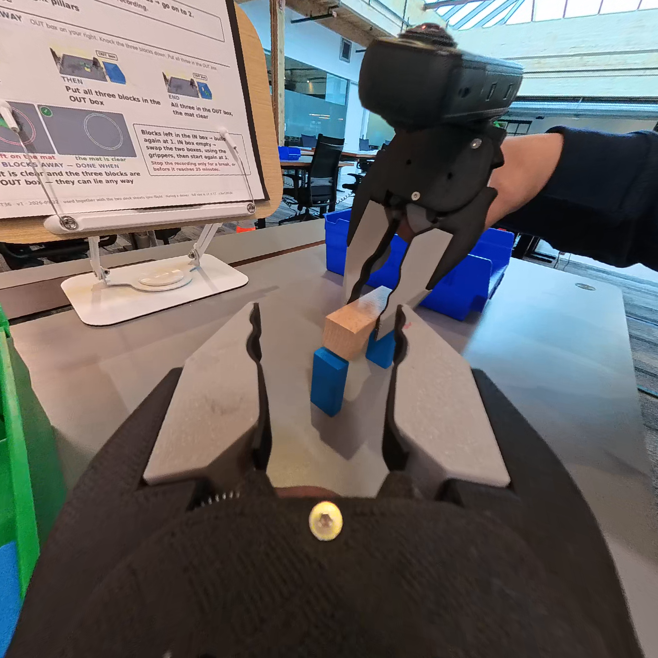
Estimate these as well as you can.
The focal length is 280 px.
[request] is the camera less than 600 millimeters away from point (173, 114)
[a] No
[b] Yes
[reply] b
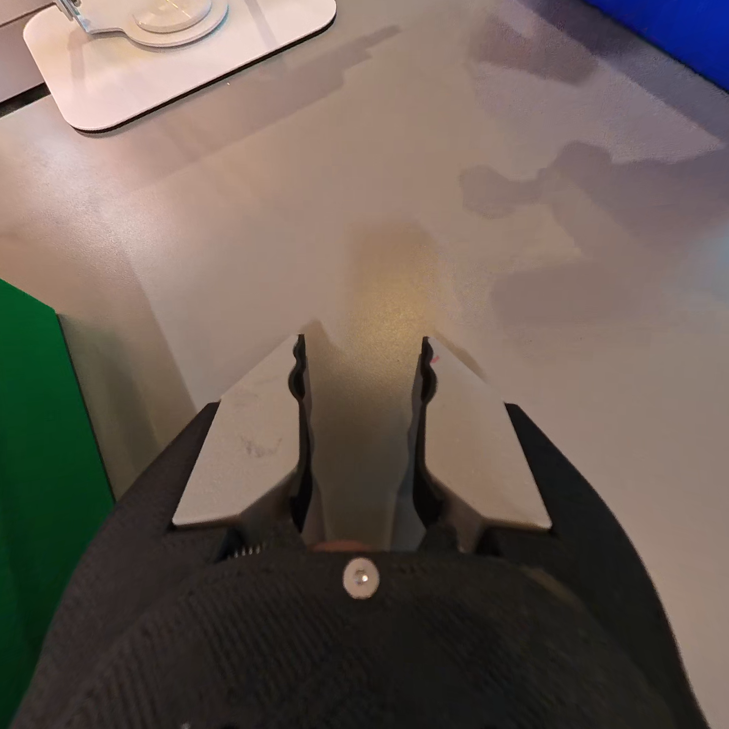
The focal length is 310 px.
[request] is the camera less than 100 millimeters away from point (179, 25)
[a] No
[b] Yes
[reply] a
